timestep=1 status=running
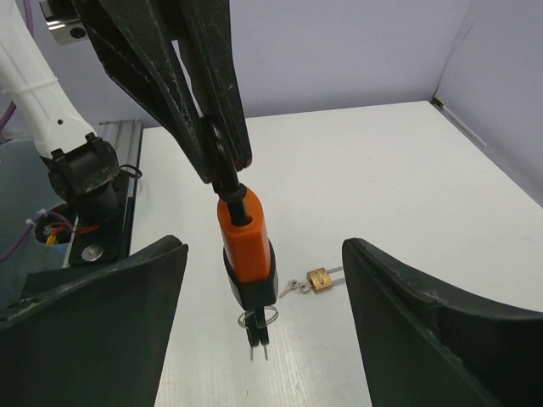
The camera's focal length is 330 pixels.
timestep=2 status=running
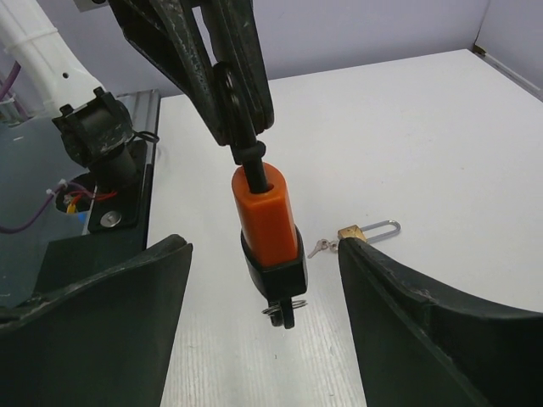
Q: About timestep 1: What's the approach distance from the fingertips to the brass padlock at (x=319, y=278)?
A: Roughly 5.3 inches ahead of the tips.
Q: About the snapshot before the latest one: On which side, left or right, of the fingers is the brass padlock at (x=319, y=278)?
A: Right, no doubt.
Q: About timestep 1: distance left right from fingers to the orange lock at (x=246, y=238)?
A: My estimate is 0.3 inches to the left.
